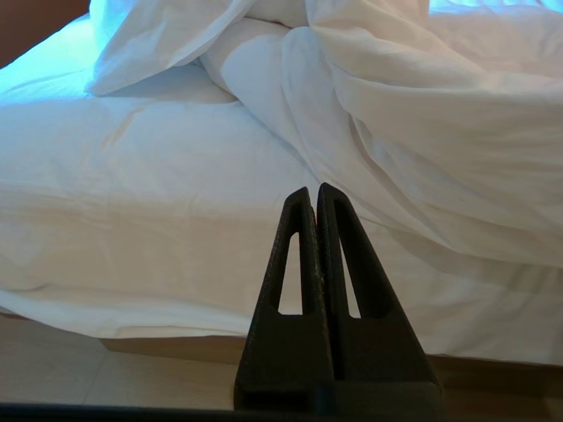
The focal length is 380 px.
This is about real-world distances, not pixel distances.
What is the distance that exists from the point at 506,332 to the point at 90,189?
0.563 m

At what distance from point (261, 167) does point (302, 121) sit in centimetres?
7.6

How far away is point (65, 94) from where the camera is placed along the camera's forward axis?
606 millimetres

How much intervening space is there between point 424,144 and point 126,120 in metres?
0.418

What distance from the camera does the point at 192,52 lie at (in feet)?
1.705

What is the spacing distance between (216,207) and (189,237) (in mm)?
60

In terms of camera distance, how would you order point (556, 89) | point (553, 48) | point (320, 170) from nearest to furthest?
point (556, 89) < point (320, 170) < point (553, 48)

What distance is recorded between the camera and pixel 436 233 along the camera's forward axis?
0.376m

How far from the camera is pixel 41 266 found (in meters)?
0.566

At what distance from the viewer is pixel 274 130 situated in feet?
1.557

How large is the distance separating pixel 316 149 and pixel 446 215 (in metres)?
0.149

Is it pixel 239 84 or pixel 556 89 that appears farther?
pixel 239 84

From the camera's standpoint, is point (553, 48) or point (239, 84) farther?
point (553, 48)

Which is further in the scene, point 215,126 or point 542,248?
point 215,126

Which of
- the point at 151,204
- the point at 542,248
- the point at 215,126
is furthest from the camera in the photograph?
the point at 215,126

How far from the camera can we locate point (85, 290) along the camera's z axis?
1.972 feet

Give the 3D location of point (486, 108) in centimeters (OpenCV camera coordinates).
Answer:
(12.8, -6.4, 24.0)

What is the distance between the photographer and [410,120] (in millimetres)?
281

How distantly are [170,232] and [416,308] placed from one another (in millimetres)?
324

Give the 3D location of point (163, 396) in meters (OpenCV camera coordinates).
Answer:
(-0.252, 0.397, 0.812)

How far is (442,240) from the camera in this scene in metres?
0.375

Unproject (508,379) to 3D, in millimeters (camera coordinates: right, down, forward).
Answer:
(460, 342, 770)

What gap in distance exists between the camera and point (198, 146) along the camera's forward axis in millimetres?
486
